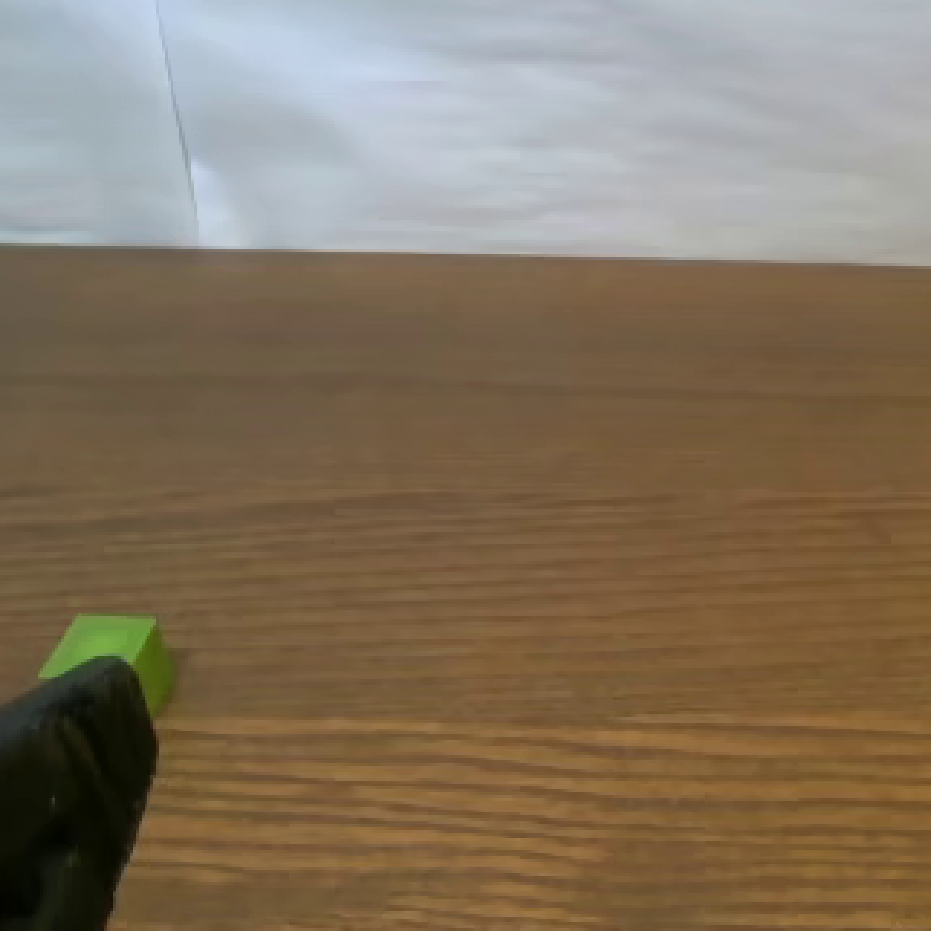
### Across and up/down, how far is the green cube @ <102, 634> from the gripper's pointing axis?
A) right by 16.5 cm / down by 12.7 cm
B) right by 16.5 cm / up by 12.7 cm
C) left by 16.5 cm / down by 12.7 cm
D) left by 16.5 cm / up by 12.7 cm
C

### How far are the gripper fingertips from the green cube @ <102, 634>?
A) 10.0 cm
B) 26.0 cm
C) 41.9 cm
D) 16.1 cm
B

